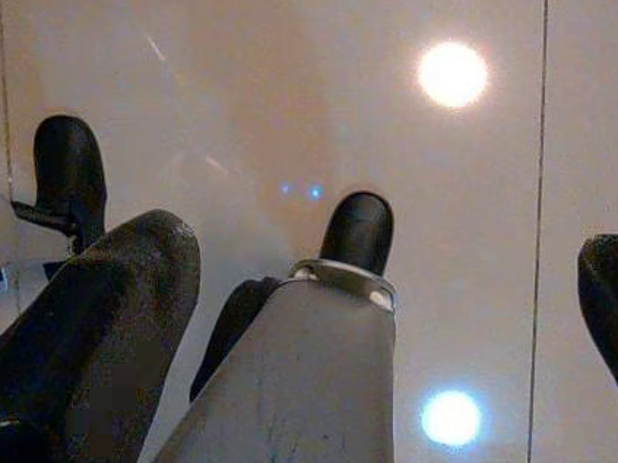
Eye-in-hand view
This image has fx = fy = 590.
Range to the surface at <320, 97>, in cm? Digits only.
60.9

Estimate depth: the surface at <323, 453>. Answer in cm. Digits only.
15.9

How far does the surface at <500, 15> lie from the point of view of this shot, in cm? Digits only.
58.0

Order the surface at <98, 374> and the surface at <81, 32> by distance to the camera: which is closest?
surface at <98, 374>

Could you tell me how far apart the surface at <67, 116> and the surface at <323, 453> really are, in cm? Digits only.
56.5

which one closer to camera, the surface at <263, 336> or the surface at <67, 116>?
surface at <263, 336>

